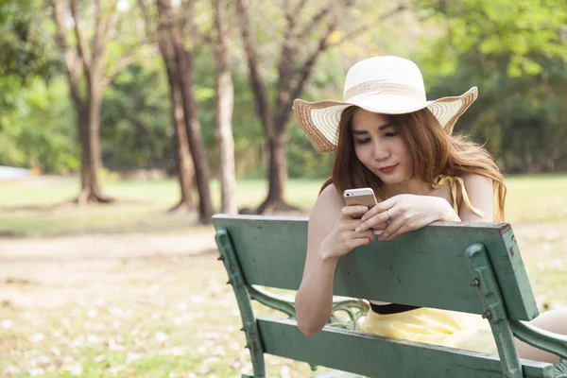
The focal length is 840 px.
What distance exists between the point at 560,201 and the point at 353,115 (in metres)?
18.6

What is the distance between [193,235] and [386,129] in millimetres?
13063

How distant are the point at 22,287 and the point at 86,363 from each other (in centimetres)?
440

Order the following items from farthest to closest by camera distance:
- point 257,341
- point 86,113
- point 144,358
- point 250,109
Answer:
1. point 250,109
2. point 86,113
3. point 144,358
4. point 257,341

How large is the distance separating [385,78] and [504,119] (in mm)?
39124

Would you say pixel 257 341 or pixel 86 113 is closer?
pixel 257 341

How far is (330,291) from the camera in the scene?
262 cm

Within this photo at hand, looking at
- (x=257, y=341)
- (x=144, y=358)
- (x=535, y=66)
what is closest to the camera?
(x=257, y=341)

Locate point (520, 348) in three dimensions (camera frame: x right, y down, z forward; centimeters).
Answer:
(71, 48, 250)

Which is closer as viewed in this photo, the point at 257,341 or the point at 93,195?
the point at 257,341

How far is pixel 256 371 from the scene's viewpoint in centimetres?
343

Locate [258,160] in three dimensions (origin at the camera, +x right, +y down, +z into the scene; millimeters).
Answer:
(-1566, -1802, 52375)

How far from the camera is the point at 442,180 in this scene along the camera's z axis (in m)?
2.81

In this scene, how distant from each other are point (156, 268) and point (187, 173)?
988 centimetres

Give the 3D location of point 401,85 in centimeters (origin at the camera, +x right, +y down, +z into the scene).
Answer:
(38, -34, 273)

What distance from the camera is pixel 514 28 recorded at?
1697 cm

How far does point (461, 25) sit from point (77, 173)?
168 feet

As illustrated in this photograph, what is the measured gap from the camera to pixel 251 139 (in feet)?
157

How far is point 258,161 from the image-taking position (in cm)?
5238

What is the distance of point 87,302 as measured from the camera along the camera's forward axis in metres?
8.68

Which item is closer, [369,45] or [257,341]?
[257,341]

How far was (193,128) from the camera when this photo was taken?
666 inches

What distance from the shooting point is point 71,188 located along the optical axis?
4544cm
